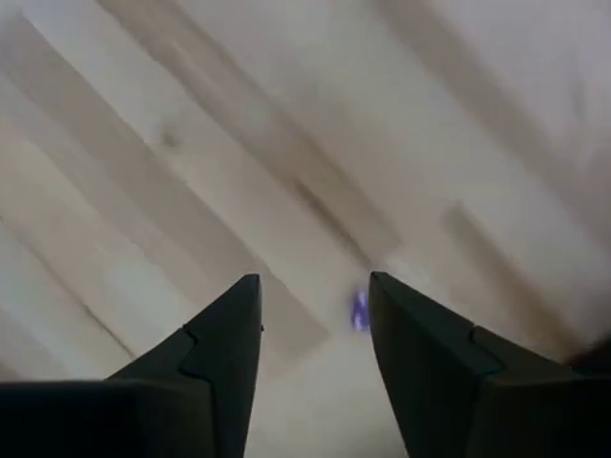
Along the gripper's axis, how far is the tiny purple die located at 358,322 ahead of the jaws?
8.2 centimeters.

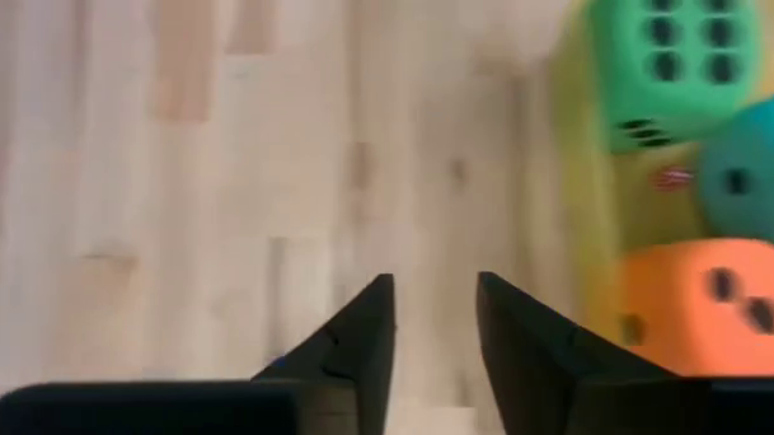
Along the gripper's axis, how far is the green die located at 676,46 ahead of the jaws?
13.0 centimeters.

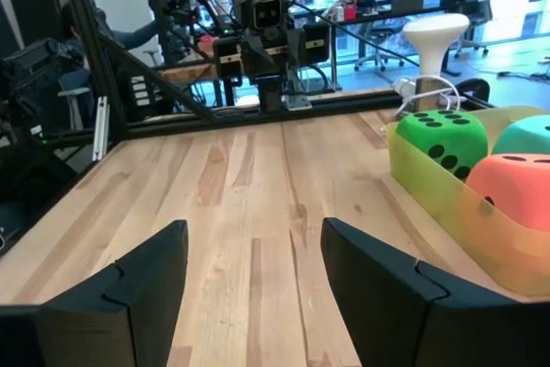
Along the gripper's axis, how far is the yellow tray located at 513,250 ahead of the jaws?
11.7 centimeters.

